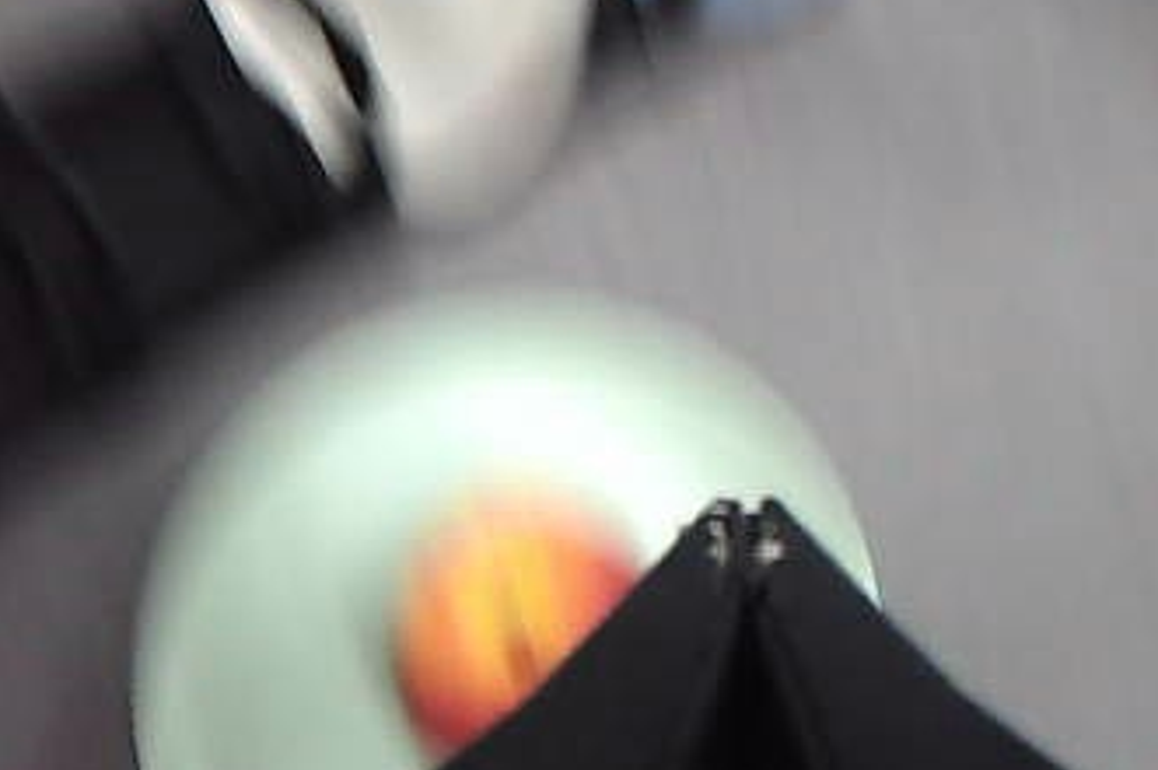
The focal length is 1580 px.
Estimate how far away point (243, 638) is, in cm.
44.0
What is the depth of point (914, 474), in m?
0.50
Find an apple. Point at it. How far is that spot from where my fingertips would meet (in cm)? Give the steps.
Where the fingertips would meet: at (756, 614), depth ≈ 12.3 cm
Apple: at (498, 607), depth ≈ 39.2 cm
Forward = object depth − fingertip depth = 39.2 − 12.3 = 26.9 cm
Right of the fingertips ≈ -6.2 cm
Down from the fingertips ≈ 6.3 cm
Straight-line distance = √(forward² + right² + down²) = √(26.9² + (-6.2)² + 6.3²) = 28.3 cm
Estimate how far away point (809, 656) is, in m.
0.10
